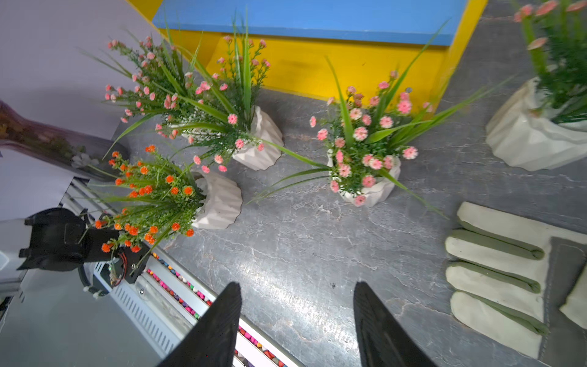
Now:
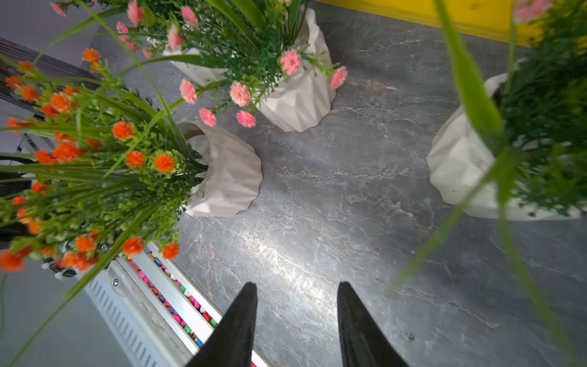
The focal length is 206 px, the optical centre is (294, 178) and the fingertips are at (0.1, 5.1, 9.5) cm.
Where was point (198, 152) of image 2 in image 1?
[200, 188]
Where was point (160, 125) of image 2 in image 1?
[183, 175]
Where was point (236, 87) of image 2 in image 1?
[216, 156]
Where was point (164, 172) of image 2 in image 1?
[187, 195]
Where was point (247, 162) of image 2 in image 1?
[231, 191]
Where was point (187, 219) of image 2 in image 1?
[193, 236]
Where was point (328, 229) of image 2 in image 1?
[284, 227]
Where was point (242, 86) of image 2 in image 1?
[219, 155]
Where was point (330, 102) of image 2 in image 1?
[279, 150]
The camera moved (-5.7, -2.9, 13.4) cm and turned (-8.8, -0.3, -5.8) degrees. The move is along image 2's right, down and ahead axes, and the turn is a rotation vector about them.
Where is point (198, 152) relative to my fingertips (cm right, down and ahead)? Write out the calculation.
In image 1: (200, 188)
Lens distortion: small
With the camera's turn undone = (200, 188) rotated by (8.8, 0.3, 5.8) degrees = (202, 147)
Disparity in y = 147 - 152 = -5 px, too small to triangulate
Depth by eye: about 20.8 cm
Right of the camera: about -9.8 cm
Down from the camera: about -2.4 cm
From the fingertips = (right, down, depth) - fingertips = (-9.8, -2.4, 20.8) - (0.1, 5.1, 9.5) = (-9.9, -7.5, 11.3) cm
Would closing now pinch that exact spot? no
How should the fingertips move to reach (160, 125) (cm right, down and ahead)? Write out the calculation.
In image 1: (183, 175)
Lens distortion: small
With the camera's turn undone = (183, 175) rotated by (8.8, 0.3, 5.8) degrees = (185, 132)
Disparity in x = 185 - 160 = 25 px
Pixels from centre = 185 - 294 = -109 px
Depth = (focal length * move right - pixels from centre * move ahead) / disparity = (206 * (-5.7) - (-109) * 13.4) / 25 = (-1174.2 - (-1460.6)) / 25 = 286.4 / 25 = 11.5 cm
Right of the camera: about -7.5 cm
Down from the camera: about -2.8 cm
From the fingertips = (right, down, depth) - fingertips = (-7.5, -2.8, 11.5) - (0.1, 5.1, 9.5) = (-7.6, -7.9, 2.0) cm
Would closing now pinch that exact spot? no
